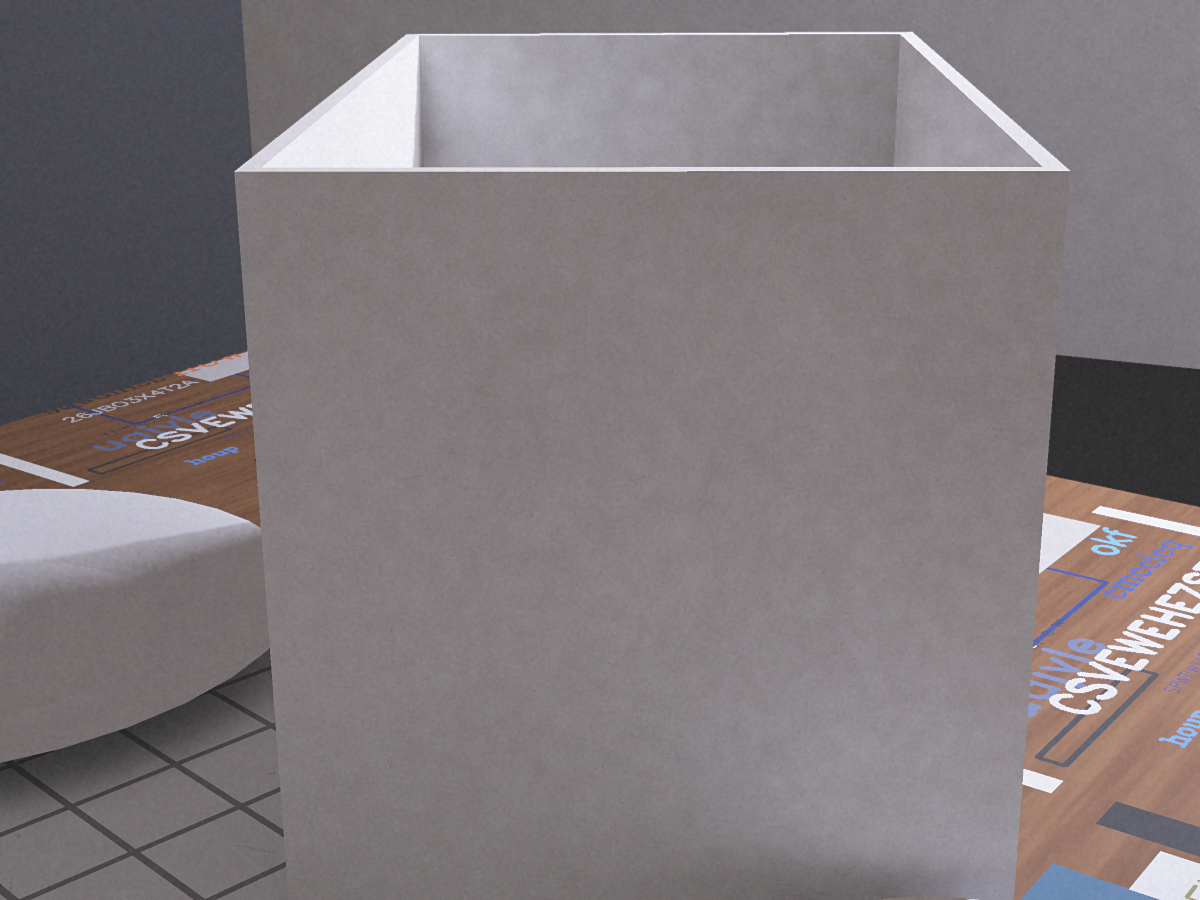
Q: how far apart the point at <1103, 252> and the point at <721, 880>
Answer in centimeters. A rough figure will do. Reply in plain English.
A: It comes to 351 cm.
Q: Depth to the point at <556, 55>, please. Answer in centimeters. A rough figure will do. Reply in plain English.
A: Estimated at 72 cm.
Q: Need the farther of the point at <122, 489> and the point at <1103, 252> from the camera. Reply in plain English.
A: It's the point at <1103, 252>.
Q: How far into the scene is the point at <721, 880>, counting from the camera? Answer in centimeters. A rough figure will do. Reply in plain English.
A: Roughly 50 cm.
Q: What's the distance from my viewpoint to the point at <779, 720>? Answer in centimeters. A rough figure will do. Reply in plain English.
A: That's 48 cm.
